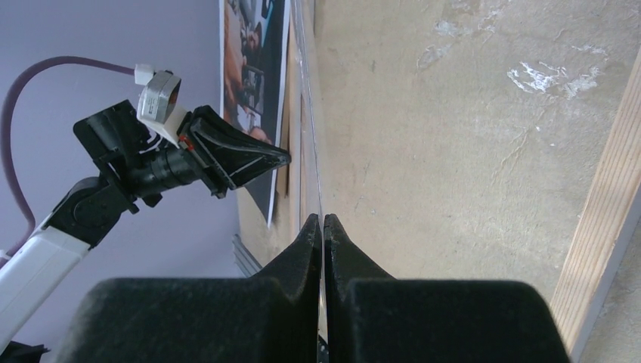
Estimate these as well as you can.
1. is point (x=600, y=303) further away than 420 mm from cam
no
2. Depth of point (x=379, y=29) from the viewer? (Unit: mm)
279
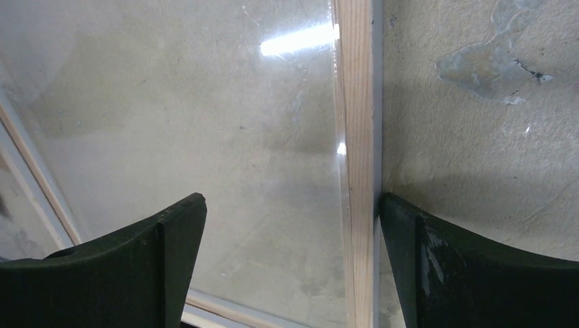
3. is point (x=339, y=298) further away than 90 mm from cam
yes
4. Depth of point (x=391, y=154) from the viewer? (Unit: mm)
140
